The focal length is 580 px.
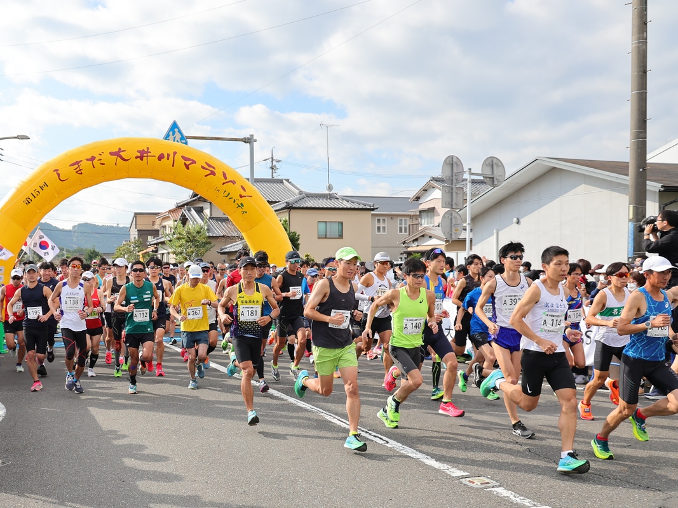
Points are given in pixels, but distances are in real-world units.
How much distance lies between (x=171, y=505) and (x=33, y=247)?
60.0 ft

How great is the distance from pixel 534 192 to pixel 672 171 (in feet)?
15.9

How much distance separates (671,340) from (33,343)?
9.40 meters

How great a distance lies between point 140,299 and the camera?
31.1 ft

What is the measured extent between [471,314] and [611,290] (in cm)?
232

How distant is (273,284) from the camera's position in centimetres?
1015

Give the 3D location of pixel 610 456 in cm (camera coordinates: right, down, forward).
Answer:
(257, 191, 549)

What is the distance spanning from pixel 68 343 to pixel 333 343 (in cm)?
530

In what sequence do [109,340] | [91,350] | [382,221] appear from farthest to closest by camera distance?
[382,221], [109,340], [91,350]

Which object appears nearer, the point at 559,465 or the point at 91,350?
the point at 559,465

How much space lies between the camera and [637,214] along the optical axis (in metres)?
9.48

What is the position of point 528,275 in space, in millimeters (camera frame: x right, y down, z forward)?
(3260, 366, 9975)

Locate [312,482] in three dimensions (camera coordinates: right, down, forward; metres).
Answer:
(-0.22, 1.94, 4.94)

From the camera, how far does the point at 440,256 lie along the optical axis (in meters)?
8.50

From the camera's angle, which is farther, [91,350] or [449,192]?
[449,192]

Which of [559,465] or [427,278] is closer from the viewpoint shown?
[559,465]

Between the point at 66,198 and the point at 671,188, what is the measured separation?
17106 mm

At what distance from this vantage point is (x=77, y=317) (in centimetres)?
937

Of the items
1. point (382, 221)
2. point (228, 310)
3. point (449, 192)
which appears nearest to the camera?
point (228, 310)

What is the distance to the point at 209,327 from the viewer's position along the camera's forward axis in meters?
10.6

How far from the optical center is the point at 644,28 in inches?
376

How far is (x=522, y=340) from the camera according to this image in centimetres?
561

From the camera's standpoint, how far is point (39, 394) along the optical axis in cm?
902
